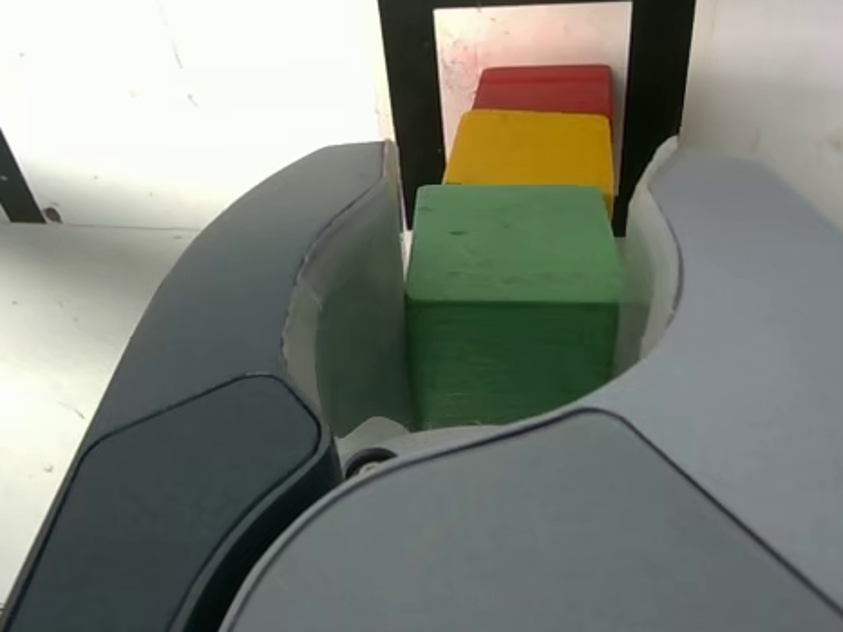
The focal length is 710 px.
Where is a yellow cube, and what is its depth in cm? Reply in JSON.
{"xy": [505, 149], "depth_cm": 18.2}
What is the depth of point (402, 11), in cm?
22.9
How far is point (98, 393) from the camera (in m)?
0.39
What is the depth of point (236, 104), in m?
0.26
